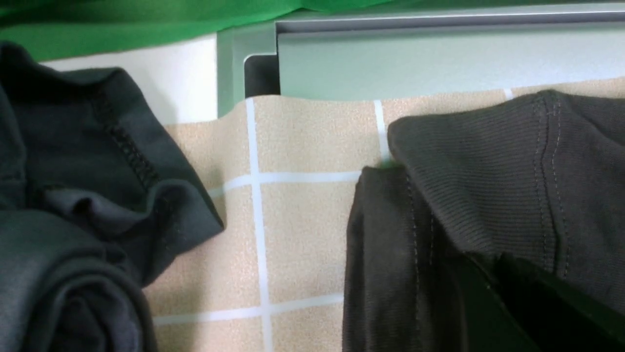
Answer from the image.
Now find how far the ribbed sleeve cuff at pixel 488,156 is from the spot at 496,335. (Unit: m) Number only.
0.084
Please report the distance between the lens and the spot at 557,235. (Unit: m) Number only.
0.143
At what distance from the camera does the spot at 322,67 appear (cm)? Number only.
16.1
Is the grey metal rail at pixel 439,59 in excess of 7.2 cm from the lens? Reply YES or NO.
YES
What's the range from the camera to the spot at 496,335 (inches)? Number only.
3.1
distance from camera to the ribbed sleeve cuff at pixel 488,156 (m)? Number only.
0.150
